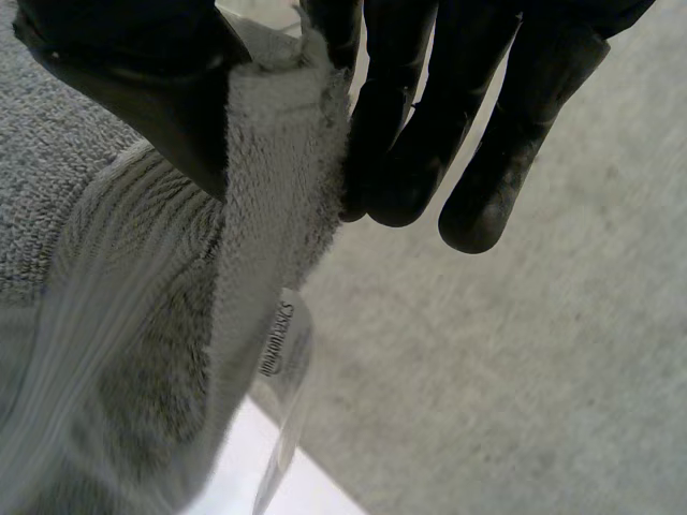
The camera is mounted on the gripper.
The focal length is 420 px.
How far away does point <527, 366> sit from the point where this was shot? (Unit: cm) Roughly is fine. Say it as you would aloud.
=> sixty-five centimetres
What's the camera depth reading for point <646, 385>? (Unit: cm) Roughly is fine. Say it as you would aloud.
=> sixty-three centimetres
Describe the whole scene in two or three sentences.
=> Black gripper fingers reach in from the top of the view and hold the edge of a grey, towel-like cloth with a ribbed band and a small printed tag. The cloth hangs down the left side of the view. Behind it are a plain, mottled grey surface that looks like concrete and a bright white area at the bottom.
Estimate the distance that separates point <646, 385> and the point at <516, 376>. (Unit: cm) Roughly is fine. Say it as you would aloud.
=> nineteen centimetres
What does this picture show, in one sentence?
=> A black, fingered gripper is holding a grey terry-style cloth with a tag on it, in front of a mottled grey surface.
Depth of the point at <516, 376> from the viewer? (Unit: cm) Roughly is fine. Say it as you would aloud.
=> sixty-five centimetres
